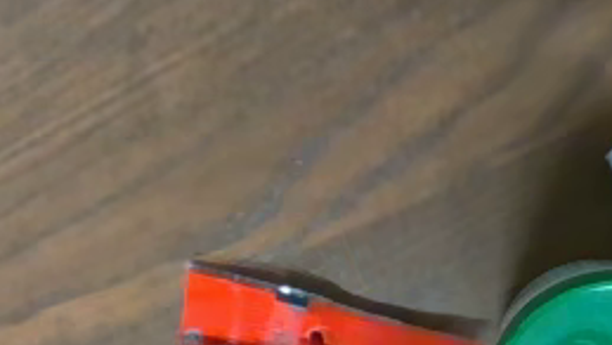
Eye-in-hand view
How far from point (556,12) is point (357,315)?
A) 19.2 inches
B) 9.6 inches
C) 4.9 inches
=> C
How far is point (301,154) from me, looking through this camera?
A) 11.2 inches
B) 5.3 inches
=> A
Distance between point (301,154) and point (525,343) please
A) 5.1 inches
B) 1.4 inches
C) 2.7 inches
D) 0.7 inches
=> A
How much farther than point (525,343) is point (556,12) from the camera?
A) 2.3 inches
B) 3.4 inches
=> B
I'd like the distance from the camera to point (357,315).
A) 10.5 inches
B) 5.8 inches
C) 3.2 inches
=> A
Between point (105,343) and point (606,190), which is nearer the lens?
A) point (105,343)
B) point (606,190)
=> B
